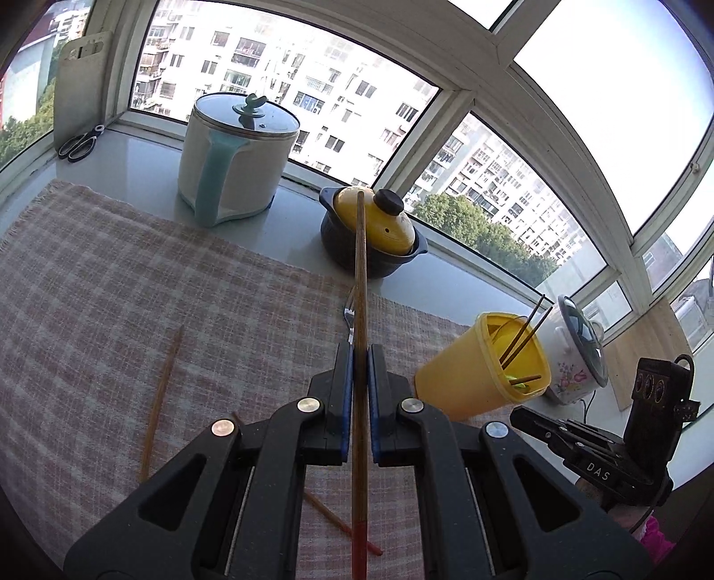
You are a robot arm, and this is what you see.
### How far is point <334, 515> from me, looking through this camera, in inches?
Approx. 7.9 in.

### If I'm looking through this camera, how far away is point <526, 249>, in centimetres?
Approx. 70.6 cm.

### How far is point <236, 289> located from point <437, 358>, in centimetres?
Approx. 27.2 cm.

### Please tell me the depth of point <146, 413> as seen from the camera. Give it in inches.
Approx. 7.0 in.

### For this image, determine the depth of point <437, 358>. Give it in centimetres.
Approx. 34.3 cm.

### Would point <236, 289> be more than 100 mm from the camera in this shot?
Yes.

